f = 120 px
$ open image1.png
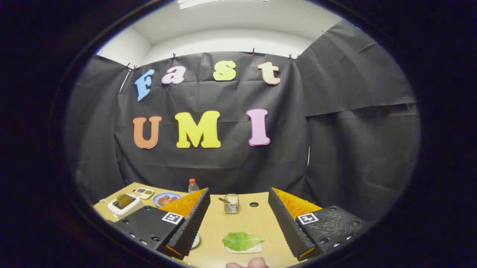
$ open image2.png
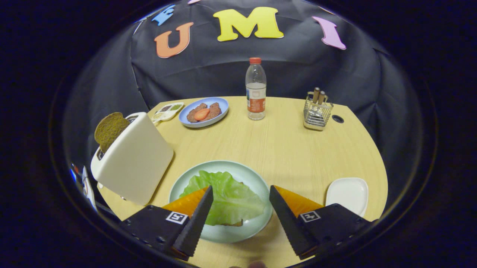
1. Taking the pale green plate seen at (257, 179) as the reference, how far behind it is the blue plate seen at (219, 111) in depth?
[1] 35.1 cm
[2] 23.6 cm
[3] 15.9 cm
2
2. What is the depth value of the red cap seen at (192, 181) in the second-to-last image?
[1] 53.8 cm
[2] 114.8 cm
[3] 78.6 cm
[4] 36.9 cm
1
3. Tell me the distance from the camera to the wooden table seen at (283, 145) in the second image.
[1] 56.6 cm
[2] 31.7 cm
2
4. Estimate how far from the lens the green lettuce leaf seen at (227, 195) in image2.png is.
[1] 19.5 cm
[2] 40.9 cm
1
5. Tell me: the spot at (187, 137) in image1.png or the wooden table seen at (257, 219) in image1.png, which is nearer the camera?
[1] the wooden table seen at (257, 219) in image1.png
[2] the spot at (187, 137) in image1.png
1
